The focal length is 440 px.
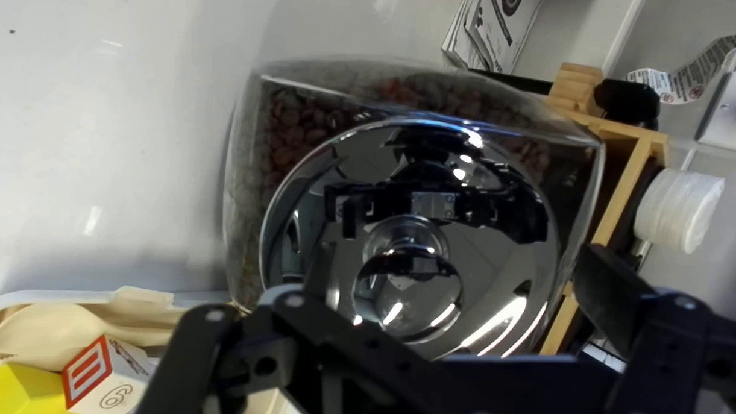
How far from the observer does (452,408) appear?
7.1 centimetres

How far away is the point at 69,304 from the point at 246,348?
170 mm

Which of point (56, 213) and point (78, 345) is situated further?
point (78, 345)

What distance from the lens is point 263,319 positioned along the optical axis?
0.374 feet

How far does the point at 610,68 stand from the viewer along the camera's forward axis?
0.468 meters

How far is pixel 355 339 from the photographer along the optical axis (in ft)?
0.301

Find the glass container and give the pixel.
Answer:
(297, 123)

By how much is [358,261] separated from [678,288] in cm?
38.3

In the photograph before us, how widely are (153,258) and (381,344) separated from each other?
0.224 m

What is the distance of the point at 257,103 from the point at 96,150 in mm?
88

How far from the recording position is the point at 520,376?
90 mm

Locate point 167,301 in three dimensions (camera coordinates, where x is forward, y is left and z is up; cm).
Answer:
(24.9, 11.3, -5.3)

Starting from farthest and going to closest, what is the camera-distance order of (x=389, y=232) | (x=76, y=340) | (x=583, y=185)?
(x=76, y=340)
(x=583, y=185)
(x=389, y=232)

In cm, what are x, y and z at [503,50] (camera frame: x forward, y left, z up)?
(48.6, -14.9, 17.1)

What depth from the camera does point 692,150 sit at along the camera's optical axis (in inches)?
16.48

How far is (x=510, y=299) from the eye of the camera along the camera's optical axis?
0.202 m

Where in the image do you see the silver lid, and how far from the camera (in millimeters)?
[399, 199], 190 millimeters

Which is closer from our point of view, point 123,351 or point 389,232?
point 389,232

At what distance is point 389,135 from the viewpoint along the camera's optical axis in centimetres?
18.7
